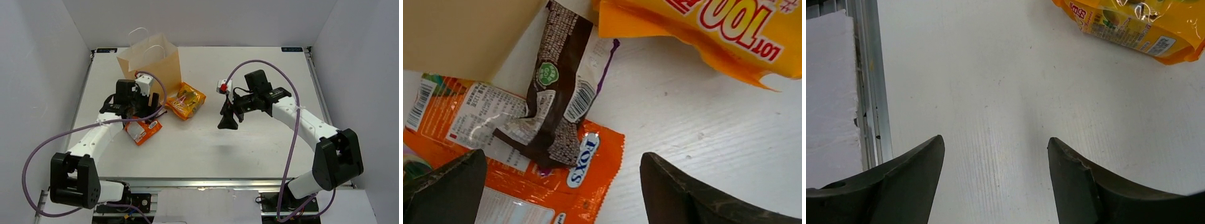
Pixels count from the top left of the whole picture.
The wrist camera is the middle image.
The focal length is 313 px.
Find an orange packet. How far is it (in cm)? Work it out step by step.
Location: (527, 215)
Endpoints: (404, 129), (596, 215)
Size in the image = √((596 − 404)² + (215 − 129)²) = 210 px
Physical size ≈ 15.5 cm
Distance from the camera = focal length × physical size ÷ size in the image = 313 × 15.5 ÷ 210 = 23.1 cm
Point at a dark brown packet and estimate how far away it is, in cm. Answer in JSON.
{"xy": [564, 80], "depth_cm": 20.7}
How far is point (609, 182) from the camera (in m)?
0.245
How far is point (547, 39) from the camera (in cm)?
21.3
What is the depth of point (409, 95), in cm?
24.4
